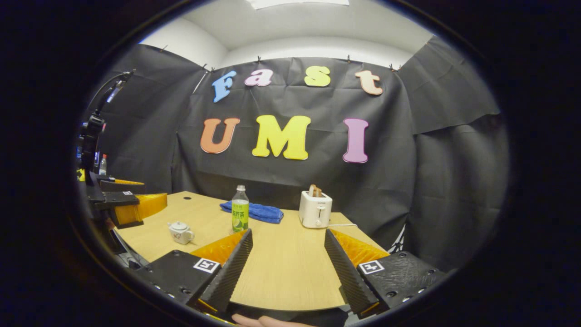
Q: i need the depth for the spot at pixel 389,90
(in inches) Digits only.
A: 28.5
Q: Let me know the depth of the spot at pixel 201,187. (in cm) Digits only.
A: 97.4
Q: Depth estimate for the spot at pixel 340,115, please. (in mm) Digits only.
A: 821
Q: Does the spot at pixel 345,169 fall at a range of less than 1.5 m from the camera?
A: yes
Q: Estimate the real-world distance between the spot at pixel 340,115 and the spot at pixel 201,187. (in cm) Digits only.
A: 116.4
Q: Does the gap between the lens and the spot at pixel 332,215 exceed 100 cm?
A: no
